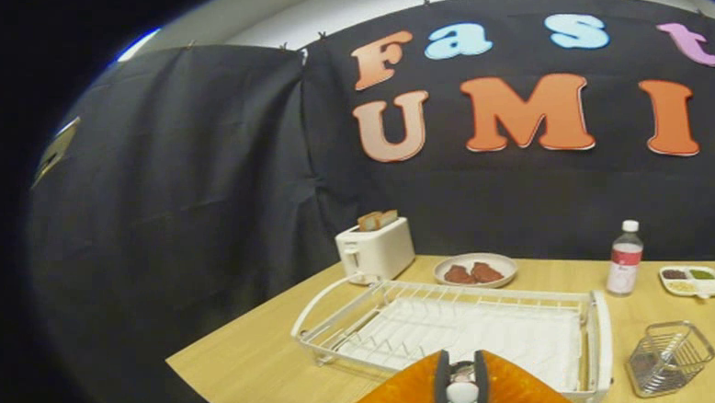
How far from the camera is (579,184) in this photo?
57.9 centimetres

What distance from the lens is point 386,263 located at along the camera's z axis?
2.190ft

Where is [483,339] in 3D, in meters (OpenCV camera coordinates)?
(0.181, 0.239, 0.379)

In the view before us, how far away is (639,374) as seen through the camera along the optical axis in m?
0.18

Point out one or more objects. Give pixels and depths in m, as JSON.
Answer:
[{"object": "dish rack", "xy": [371, 313], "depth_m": 0.531}]

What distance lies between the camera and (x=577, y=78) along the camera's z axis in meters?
0.54

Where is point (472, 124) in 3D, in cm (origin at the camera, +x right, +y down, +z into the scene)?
(28.5, -24.1, 73.0)

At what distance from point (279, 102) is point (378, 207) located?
610mm

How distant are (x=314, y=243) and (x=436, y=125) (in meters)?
0.64

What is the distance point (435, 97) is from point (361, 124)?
0.859 feet

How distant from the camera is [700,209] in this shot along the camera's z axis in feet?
1.20

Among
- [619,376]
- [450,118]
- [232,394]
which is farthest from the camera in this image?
[450,118]

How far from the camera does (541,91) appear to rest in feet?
1.98

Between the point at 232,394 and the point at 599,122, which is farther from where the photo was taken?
the point at 599,122

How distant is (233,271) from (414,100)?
0.85m

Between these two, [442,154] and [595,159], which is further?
[442,154]

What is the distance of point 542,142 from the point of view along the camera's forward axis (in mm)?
623

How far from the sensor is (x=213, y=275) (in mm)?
917
